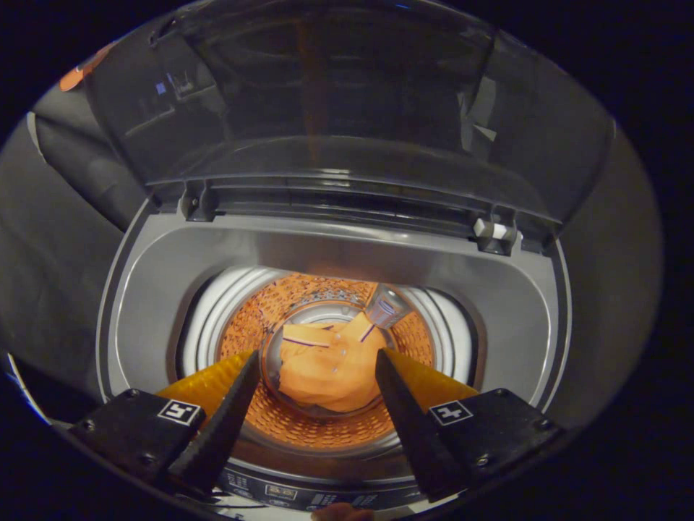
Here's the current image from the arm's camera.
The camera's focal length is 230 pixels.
Can you see the washing machine? (yes/no)
=> yes
